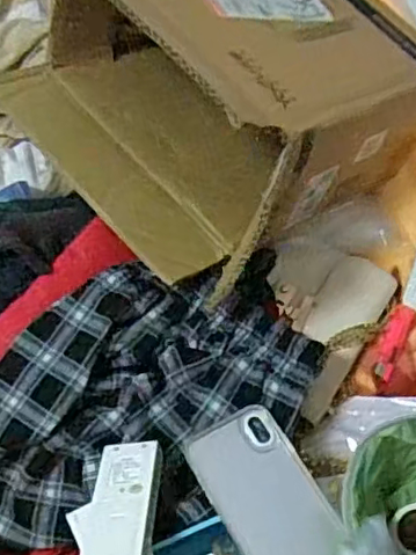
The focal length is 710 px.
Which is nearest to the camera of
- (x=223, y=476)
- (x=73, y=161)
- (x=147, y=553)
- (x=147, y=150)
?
(x=147, y=553)

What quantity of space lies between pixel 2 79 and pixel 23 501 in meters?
0.387

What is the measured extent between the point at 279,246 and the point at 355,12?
9.38 inches

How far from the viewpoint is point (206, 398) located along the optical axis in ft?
1.932

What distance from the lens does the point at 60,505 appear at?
57.6cm

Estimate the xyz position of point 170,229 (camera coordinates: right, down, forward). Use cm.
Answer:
(-3.3, -4.2, 64.6)

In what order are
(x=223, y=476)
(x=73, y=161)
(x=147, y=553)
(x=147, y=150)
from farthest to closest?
(x=147, y=150)
(x=73, y=161)
(x=223, y=476)
(x=147, y=553)

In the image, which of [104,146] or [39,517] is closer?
[39,517]

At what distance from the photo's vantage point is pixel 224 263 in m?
0.636

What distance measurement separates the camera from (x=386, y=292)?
72.1 centimetres

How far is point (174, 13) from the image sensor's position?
0.606m

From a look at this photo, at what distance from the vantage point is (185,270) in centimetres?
62.1

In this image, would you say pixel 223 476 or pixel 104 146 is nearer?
pixel 223 476

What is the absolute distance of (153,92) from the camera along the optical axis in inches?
30.01

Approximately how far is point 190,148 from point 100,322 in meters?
0.226

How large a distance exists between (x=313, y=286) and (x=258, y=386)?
149 millimetres

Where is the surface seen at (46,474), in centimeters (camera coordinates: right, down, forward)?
(-13.2, 16.2, 57.9)

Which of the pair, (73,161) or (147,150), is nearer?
(73,161)

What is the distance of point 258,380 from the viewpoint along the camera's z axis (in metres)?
0.598

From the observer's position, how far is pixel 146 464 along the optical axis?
541 mm

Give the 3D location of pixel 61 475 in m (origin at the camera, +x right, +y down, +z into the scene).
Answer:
(-0.120, 0.163, 0.580)

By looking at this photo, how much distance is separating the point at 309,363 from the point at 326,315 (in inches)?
4.08

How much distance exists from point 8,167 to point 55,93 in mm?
84
